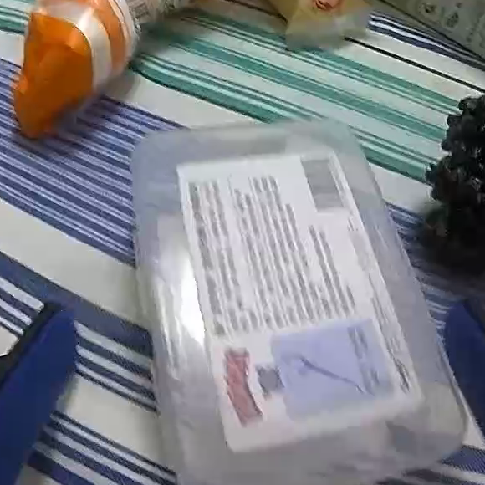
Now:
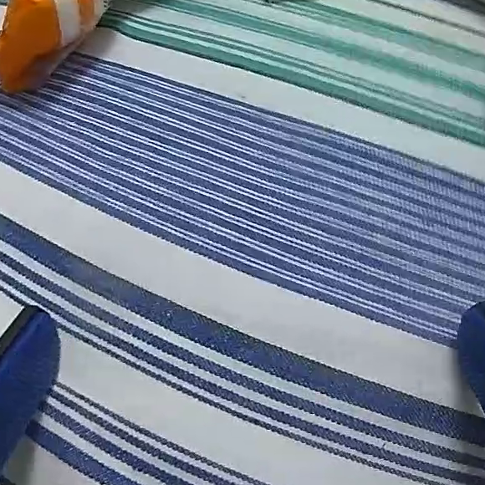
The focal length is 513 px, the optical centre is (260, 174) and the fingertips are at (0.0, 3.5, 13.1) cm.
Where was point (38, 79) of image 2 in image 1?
[63, 124]
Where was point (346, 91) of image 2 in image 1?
[368, 150]
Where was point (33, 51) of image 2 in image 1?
[64, 97]
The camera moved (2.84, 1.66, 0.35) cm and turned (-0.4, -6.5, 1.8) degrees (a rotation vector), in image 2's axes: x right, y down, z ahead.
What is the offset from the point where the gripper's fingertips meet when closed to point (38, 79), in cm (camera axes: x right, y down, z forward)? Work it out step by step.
Same point in image 1: (63, 124)
Lens distortion: too large to triangulate
Estimated depth: about 16.1 cm
Right of the camera: about -7.6 cm
Down from the camera: about -3.2 cm
Offset = (right, down, depth) - fingertips = (-7.6, -3.2, 16.1) - (0.0, 3.5, 13.1) = (-7.6, -6.7, 3.0) cm
Between the fingers? no
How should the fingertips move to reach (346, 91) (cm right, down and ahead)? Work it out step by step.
Same point in image 1: (368, 150)
Lens distortion: small
Without the rotation = (368, 150) rotated by (0.4, 6.5, -1.8) degrees = (430, 141)
Shift in x = 430 - 346 = 84 px
Pixels from centre = 430 - 260 = 170 px
Depth = (focal length * move right - pixels from centre * move ahead) / shift = (513 * 2.84 - 170 * 0.35) / 84 = (1456.92 - 59.5) / 84 = 1397.42 / 84 = 16.6 cm
Right of the camera = (x - centre x) * depth / focal length = (346 - 260) * 16.6 / 513 = 2.8 cm
Down from the camera = (y - centre y) * depth / focal length = (91 - 174) * 16.6 / 513 = -2.7 cm
Offset = (right, down, depth) - fingertips = (2.8, -2.7, 16.6) - (0.0, 3.5, 13.1) = (2.8, -6.2, 3.5) cm
Between the fingers? no
